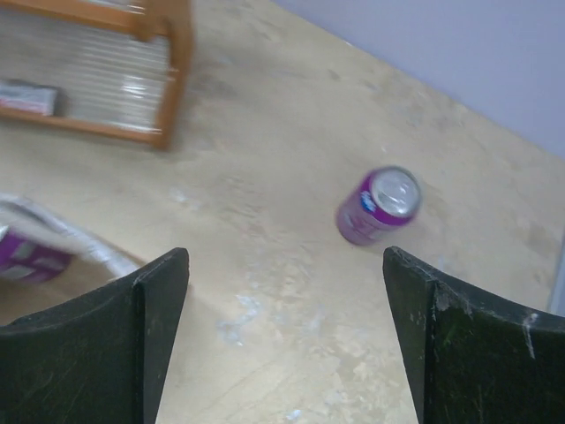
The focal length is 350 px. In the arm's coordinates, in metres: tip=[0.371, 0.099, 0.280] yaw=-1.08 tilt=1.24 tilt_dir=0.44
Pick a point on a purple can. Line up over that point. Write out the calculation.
Purple can: pixel (385, 202)
Where the gripper would land: (255, 307)
Offset right in the picture ≈ 0.117 m
Offset up in the picture ≈ 0.090 m
Picture right, in the arm's axes = (cos(yaw), sin(yaw)) = (cos(-1.08), sin(-1.08)) = (0.471, -0.882)
Picture up, in the arm's axes = (-sin(yaw), cos(yaw)) = (0.882, 0.471)
Move = offset right × picture right + offset up × picture up = 0.117 × (0.471, -0.882) + 0.090 × (0.882, 0.471) = (0.134, -0.061) m
New position = tip + move = (0.371, 0.099) + (0.134, -0.061) = (0.505, 0.038) m
Distance to move = √(0.134² + (-0.061)²) = 0.147 m
Lined up already (within 0.02 m)? 0.147 ≥ 0.02, so no
